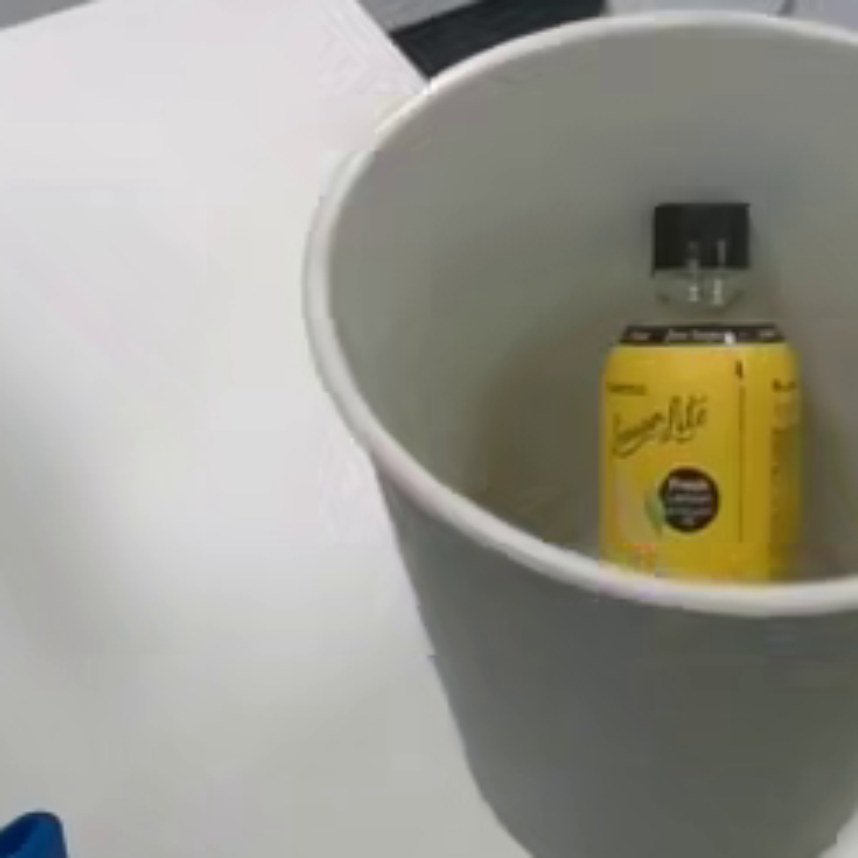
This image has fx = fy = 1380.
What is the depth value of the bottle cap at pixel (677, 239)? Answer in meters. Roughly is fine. 0.43 m
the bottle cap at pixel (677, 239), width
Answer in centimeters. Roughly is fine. 3 cm
